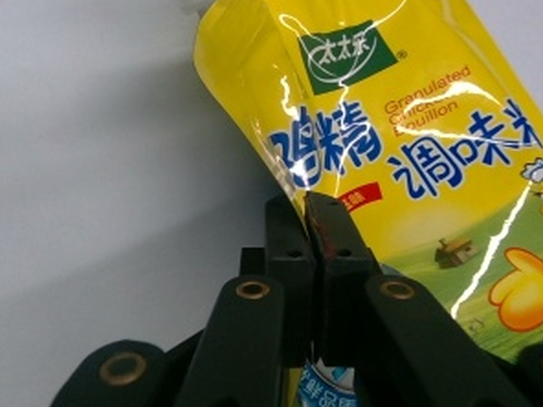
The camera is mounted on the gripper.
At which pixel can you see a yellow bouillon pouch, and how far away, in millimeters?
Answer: column 441, row 167, 107 millimeters
